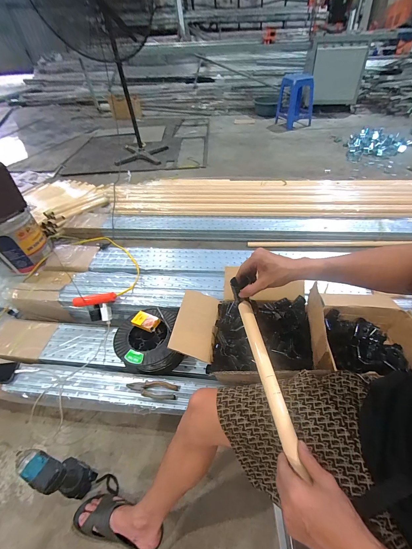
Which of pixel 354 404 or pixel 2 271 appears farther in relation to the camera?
pixel 2 271

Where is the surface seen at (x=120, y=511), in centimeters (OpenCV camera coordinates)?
(-22.2, 62.2, 62.4)

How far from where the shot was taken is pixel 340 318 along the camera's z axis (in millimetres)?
901

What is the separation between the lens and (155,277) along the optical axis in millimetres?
1286

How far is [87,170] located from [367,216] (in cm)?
230.8

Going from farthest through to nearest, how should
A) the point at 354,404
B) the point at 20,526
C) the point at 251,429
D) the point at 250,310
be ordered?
the point at 20,526 > the point at 250,310 > the point at 251,429 > the point at 354,404

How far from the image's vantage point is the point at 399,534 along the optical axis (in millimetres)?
268

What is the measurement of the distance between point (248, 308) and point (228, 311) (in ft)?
1.14

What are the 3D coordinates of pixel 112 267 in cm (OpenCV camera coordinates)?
(-47.1, -2.4, 138.3)

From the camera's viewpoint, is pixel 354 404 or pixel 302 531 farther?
pixel 354 404

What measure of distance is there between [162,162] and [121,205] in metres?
0.89

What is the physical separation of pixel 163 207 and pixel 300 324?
3.944 ft

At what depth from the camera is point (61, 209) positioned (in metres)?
1.73

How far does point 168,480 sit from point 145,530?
19.7 cm

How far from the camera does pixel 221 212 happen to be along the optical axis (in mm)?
1625

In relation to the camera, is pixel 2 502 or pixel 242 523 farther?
pixel 2 502

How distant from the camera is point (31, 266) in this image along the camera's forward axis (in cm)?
151.5

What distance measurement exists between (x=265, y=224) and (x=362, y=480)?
1318 mm

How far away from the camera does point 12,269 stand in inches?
59.34

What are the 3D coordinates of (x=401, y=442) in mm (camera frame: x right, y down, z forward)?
(331, 284, 371)

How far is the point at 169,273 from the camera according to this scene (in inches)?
51.39

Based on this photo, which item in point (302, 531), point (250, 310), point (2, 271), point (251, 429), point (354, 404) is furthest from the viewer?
point (2, 271)

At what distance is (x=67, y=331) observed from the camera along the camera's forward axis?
1.10m
